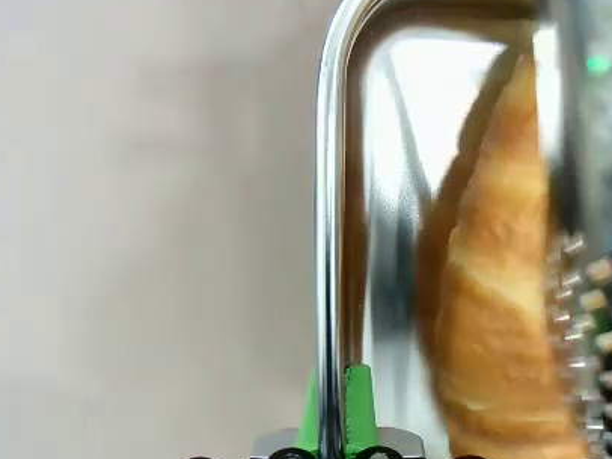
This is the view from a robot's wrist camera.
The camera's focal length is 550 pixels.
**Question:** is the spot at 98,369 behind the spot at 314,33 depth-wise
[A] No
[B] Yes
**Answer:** [B] Yes

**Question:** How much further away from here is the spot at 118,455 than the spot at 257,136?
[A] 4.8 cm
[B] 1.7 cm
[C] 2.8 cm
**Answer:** [A] 4.8 cm

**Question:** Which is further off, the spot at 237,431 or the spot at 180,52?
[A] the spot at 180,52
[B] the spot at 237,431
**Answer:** [B] the spot at 237,431

